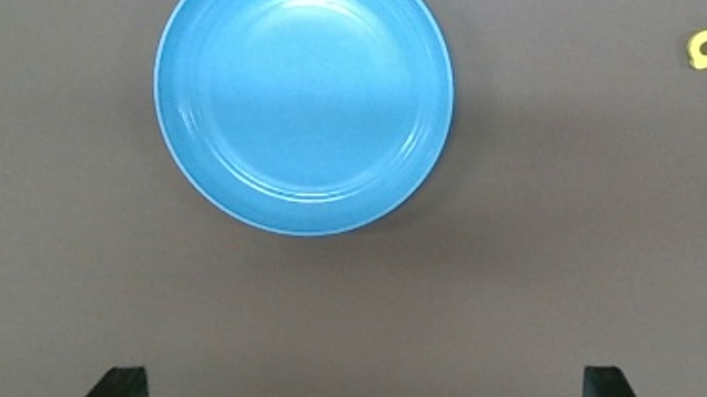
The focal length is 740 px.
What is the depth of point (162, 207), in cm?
52.5
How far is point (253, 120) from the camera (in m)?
0.507
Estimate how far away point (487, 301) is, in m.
0.538
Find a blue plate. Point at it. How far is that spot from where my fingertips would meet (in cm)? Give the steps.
Where the fingertips would meet: at (368, 383), depth: about 16.4 cm
Blue plate: at (305, 86), depth: about 50.4 cm
Ahead = object depth - fingertip depth = 50.4 - 16.4 = 34.0 cm
Right of the fingertips: about -6.4 cm
Down from the fingertips: about -7.5 cm
Distance = sqrt(ahead^2 + right^2 + down^2) = sqrt(34.0^2 + (-6.4)^2 + (-7.5)^2) = 35.4 cm
